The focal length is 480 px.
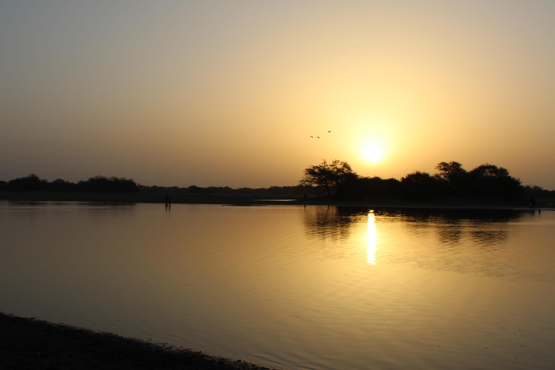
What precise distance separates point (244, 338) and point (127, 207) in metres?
53.5

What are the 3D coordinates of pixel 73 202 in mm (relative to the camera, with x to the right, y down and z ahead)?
(-32284, 2750, 74121)

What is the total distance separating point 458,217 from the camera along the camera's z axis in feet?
150

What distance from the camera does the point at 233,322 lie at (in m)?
9.89

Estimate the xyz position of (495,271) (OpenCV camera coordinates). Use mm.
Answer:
(7089, 2826, 15880)

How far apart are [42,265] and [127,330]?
8195 millimetres

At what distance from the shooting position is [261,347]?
27.6 feet

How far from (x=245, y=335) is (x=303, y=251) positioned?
37.1 ft

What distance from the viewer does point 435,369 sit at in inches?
295

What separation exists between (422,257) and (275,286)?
7817mm

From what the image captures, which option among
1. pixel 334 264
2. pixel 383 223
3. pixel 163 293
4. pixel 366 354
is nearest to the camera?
pixel 366 354

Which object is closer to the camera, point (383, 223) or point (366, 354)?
point (366, 354)

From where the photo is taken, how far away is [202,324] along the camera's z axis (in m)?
9.71

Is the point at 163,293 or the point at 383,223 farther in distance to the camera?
the point at 383,223

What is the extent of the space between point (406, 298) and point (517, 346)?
3593 millimetres

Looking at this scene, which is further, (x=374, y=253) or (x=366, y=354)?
(x=374, y=253)

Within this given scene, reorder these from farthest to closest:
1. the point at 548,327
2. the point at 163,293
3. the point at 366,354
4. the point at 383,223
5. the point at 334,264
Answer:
the point at 383,223
the point at 334,264
the point at 163,293
the point at 548,327
the point at 366,354

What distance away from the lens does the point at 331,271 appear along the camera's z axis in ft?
51.3

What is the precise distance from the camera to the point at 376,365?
25.1 ft

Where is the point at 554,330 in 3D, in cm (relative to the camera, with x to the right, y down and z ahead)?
(543, 286, 963)

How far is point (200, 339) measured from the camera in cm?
875

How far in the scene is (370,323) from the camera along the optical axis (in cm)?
991

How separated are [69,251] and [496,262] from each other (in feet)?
53.6
